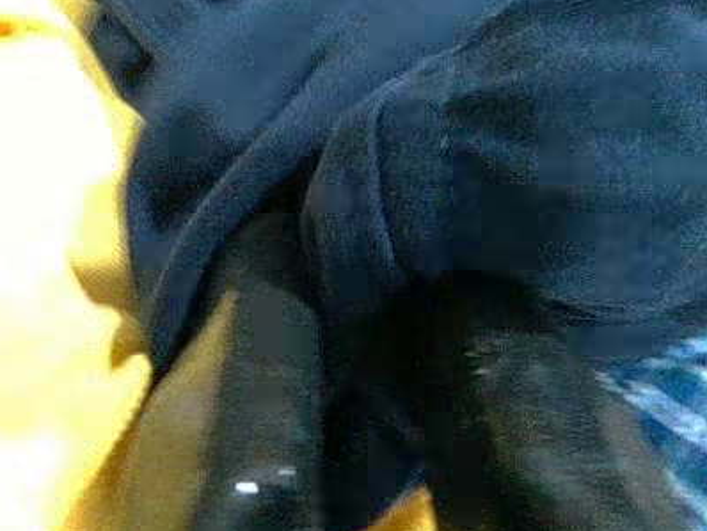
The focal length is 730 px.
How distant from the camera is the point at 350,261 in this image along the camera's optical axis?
0.074 meters

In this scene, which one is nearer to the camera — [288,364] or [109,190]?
[288,364]

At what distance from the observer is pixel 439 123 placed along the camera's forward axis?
0.069 metres

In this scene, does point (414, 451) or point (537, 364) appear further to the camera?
point (414, 451)

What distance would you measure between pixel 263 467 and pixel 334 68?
0.056 meters

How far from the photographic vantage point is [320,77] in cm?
9.4

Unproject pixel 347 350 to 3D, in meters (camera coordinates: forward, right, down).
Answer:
(0.079, -0.001, 0.009)

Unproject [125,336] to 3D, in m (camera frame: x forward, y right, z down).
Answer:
(0.100, -0.032, 0.010)

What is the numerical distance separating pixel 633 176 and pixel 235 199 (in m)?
0.045

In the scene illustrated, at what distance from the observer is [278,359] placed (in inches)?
2.57

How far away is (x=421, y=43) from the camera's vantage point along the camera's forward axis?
0.096 m

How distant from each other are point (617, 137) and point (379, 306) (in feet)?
0.094

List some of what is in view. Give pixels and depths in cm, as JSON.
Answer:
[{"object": "navy garment", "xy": [595, 126], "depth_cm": 6.6}]

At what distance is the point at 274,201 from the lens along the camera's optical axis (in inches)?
3.43

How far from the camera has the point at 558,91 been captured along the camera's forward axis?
6.6cm

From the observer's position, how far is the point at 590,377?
0.065 meters

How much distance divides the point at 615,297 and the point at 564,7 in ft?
0.097
